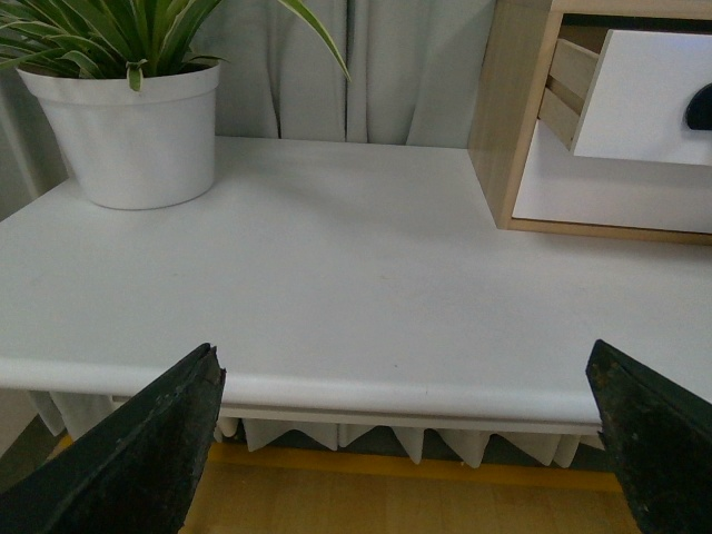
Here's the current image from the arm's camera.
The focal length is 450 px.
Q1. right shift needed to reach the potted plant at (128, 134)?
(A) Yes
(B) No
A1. (B)

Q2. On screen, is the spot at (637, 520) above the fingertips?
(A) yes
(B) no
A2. (B)

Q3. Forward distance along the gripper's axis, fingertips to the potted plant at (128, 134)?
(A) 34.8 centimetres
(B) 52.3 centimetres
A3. (A)

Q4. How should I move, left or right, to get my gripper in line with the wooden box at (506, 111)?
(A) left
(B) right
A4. (B)

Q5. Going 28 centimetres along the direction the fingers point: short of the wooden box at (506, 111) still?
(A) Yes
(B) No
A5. (A)

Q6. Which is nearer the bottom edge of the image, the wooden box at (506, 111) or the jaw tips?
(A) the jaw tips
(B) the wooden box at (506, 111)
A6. (A)

